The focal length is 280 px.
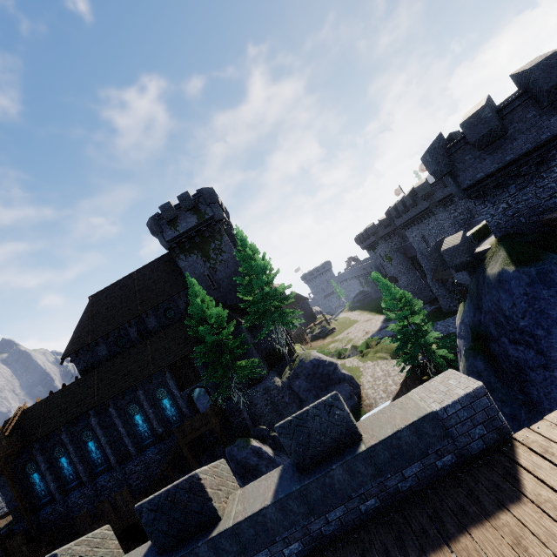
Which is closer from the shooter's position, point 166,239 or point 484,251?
point 484,251

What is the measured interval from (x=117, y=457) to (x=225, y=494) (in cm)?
2734

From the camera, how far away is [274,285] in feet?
238

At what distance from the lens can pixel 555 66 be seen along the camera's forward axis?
469 inches

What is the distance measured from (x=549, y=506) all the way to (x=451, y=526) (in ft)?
4.11

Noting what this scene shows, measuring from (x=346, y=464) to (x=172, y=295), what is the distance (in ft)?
89.2

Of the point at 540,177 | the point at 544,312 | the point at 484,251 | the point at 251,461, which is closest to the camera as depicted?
the point at 544,312

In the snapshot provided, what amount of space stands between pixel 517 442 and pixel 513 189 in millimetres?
15574

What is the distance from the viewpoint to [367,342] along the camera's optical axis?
1451 inches

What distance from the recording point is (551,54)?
11.9 meters

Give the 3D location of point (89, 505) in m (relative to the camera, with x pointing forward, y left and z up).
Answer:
(25.02, 17.00, -20.36)

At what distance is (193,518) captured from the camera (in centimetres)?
512

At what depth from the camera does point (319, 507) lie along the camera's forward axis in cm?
479

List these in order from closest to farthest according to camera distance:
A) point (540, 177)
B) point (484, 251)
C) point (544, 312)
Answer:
point (544, 312) → point (540, 177) → point (484, 251)

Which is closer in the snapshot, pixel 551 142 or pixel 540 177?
pixel 551 142

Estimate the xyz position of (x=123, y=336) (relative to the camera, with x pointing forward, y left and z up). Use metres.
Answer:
(29.64, 16.53, -6.16)

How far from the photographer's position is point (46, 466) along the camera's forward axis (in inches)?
1011

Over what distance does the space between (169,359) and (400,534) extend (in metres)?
25.1

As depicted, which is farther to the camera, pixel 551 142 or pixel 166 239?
pixel 166 239

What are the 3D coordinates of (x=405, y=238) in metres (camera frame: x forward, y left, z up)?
(60.16, -27.35, 8.74)

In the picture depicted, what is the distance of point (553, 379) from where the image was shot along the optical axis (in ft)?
41.7

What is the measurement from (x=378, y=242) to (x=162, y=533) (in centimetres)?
5412

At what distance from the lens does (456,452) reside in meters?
4.79
